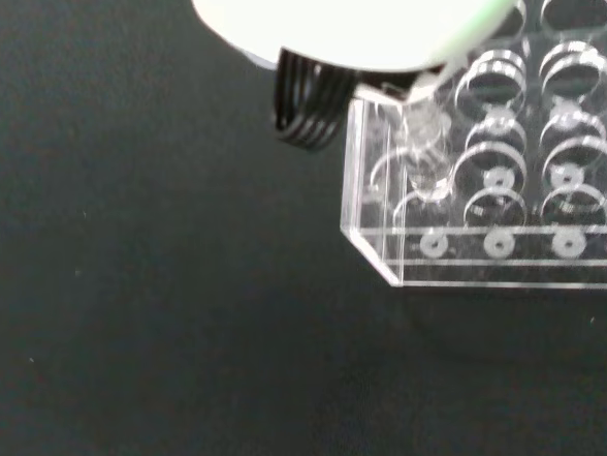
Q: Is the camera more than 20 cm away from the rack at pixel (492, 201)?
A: Yes.
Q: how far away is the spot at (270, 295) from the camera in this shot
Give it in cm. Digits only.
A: 26.6
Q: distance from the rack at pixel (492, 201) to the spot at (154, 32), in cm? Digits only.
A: 19.3
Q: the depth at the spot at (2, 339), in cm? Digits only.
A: 30.6
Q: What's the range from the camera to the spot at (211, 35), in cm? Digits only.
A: 31.2
